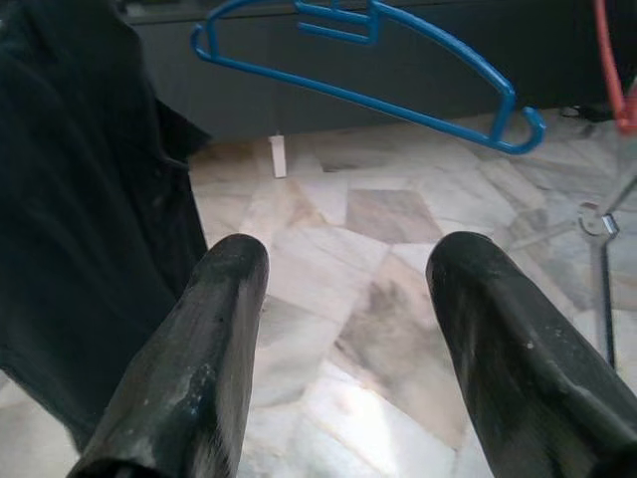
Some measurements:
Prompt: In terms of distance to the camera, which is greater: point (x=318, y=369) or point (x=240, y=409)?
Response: point (x=318, y=369)

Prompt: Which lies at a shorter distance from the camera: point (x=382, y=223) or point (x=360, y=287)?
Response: point (x=360, y=287)

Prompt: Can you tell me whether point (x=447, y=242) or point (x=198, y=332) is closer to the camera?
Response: point (x=198, y=332)

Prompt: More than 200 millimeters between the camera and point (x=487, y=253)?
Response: No

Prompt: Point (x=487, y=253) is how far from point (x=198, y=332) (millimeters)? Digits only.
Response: 60

